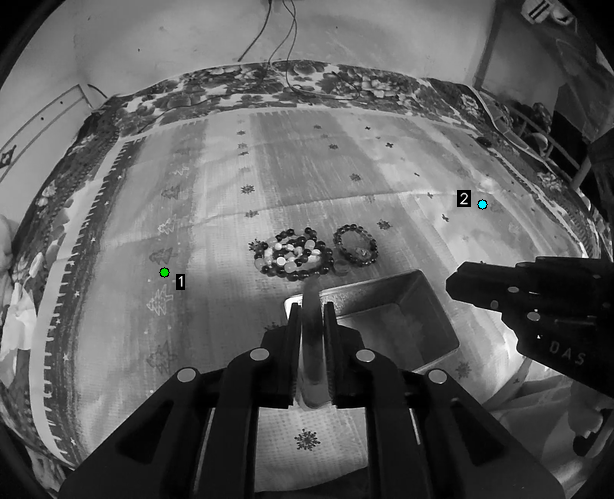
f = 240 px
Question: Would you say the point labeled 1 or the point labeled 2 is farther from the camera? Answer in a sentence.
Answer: The farther one is the point labeled 2.

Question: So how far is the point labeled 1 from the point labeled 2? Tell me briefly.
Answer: Around 608mm.

